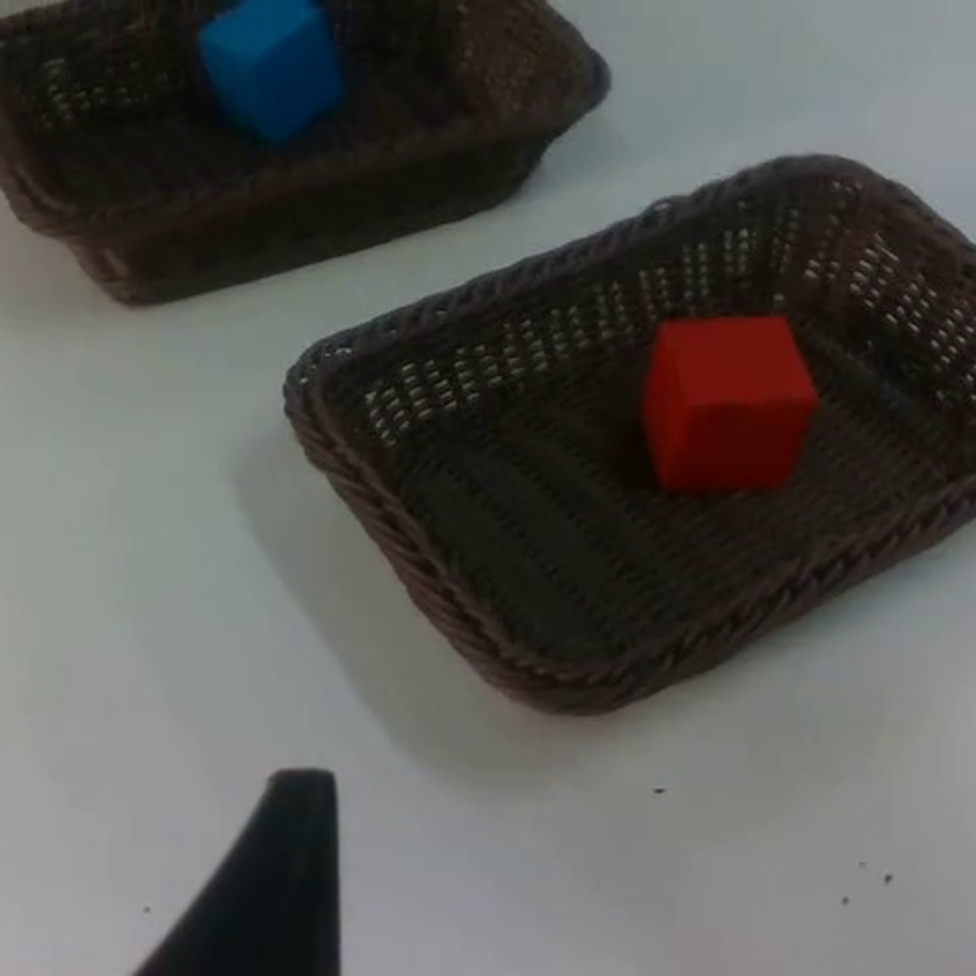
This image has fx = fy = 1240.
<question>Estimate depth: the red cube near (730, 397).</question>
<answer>It's roughly 469 millimeters from the lens.</answer>
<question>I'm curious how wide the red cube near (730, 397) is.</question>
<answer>Best guess: 68 millimeters.</answer>
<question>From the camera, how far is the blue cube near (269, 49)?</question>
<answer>It's roughly 623 millimeters from the lens.</answer>
